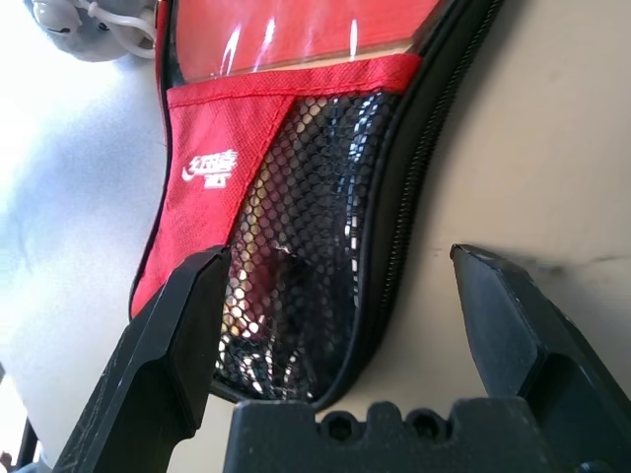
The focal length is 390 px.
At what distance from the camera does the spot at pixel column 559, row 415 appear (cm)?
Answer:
Its depth is about 7.8 cm.
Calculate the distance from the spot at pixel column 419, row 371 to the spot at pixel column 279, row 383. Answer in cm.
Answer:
My estimate is 4.9 cm.
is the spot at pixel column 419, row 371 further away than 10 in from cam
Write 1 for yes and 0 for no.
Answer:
0
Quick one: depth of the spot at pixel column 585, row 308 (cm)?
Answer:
That's 11.1 cm.
